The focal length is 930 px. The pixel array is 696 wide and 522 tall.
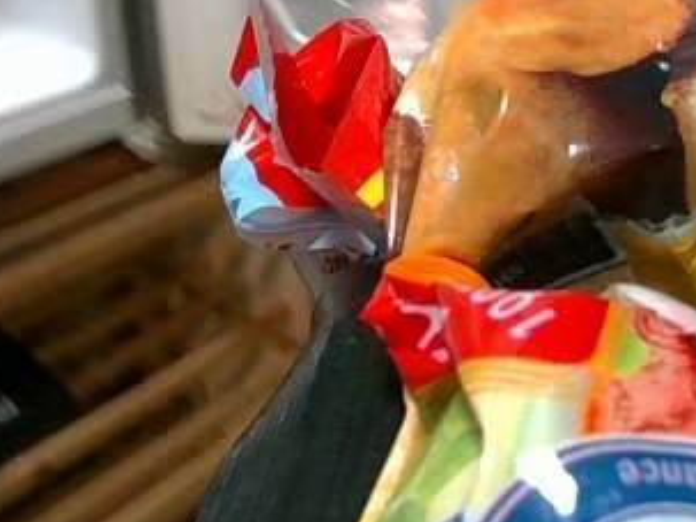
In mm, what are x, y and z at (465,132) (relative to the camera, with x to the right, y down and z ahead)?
(9, -10, 70)

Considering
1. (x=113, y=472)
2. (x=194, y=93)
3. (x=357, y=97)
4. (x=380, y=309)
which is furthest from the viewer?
(x=113, y=472)

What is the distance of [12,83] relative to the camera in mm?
470

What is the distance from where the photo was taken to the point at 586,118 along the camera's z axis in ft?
0.220

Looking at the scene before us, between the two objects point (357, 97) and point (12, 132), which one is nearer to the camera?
point (357, 97)

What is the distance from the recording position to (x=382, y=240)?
76 millimetres

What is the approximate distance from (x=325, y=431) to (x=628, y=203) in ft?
0.090

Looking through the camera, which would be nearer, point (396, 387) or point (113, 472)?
point (396, 387)

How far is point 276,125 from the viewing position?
0.279ft

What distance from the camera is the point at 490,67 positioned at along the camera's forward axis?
72 mm

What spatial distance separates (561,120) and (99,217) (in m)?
0.417

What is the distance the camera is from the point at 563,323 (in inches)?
2.38

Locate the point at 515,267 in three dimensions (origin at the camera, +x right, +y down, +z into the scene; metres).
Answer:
(0.012, 0.000, 0.068)

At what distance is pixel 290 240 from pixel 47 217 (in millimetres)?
390

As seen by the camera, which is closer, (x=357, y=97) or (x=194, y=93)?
(x=357, y=97)

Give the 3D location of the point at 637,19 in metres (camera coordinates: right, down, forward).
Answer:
(0.023, -0.020, 0.073)

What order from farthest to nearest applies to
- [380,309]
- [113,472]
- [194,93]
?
[113,472], [194,93], [380,309]

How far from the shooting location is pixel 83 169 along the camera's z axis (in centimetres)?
48.2

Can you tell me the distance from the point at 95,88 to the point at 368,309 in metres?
0.433

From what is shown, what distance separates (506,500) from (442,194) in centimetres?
2.2

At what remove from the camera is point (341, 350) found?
0.222 feet

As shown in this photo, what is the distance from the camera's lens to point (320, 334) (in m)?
0.072

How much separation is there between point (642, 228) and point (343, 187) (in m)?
0.026
